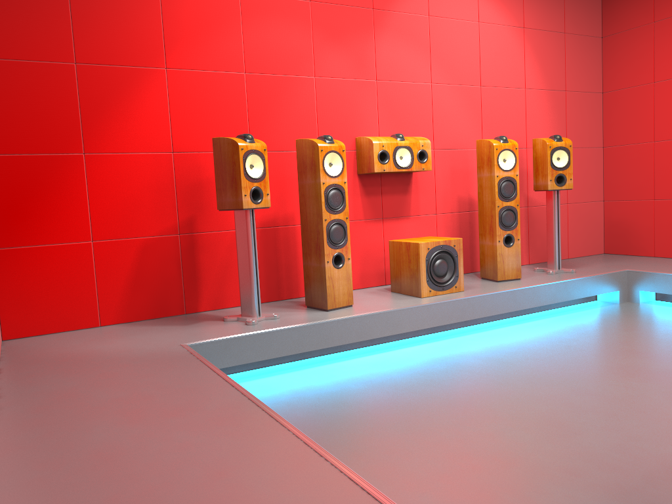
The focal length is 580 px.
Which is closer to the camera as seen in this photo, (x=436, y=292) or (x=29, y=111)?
(x=29, y=111)

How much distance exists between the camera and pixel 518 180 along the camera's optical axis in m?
4.20

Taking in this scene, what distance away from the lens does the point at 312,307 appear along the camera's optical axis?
3.60m

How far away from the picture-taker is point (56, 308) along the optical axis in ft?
10.8

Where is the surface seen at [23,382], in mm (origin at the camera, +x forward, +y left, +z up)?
(2371, 1271, -531)

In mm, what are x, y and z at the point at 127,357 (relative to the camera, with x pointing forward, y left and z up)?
(2676, 958, -484)

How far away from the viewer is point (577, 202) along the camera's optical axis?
5.32m

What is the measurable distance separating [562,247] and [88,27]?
4.15 m

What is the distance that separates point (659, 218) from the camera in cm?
504

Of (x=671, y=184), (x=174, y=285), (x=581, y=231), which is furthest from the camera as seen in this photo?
(x=581, y=231)

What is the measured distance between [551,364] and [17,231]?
116 inches

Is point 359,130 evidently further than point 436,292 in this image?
Yes

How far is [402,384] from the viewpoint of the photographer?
285cm

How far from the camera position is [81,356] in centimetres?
273

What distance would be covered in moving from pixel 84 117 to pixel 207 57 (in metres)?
0.83

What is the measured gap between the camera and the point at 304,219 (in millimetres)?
3569

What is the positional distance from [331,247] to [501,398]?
1.35 metres

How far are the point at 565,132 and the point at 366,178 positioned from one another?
7.01 feet

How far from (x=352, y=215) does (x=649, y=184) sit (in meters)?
2.79

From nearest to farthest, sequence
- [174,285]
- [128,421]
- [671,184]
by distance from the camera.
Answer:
[128,421] → [174,285] → [671,184]

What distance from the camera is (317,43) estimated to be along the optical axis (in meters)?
3.97

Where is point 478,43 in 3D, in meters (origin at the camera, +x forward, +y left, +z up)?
(4.65, -1.14, 1.66)

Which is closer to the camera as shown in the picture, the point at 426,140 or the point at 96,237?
the point at 96,237
